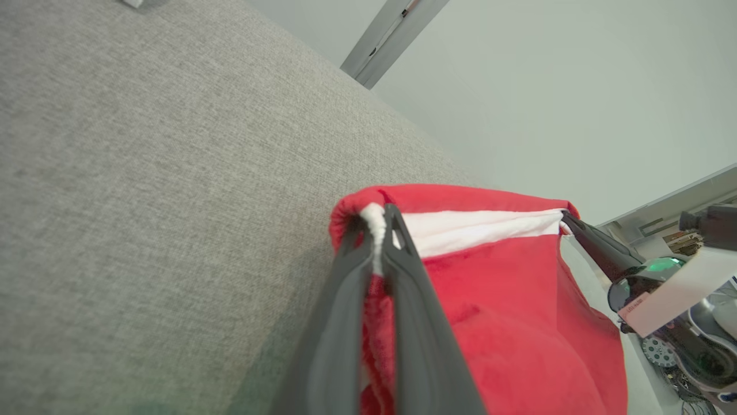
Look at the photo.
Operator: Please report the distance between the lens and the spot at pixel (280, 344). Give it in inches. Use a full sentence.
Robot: In this image, the depth of the spot at pixel (280, 344) is roughly 4.0in.
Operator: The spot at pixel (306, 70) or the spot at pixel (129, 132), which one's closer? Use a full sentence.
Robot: For the spot at pixel (129, 132) versus the spot at pixel (306, 70), closer to the camera is the spot at pixel (129, 132).
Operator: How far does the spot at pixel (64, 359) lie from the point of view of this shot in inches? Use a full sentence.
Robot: The distance from the camera to the spot at pixel (64, 359) is 2.6in.
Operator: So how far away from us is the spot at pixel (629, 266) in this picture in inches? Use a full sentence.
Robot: From the viewpoint of this photo, the spot at pixel (629, 266) is 9.9in away.
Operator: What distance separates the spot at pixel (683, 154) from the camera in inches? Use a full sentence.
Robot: Relative to the camera, the spot at pixel (683, 154) sits at a depth of 28.3in.
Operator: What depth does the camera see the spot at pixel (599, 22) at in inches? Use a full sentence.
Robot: Seen from the camera, the spot at pixel (599, 22) lies at a depth of 18.9in.
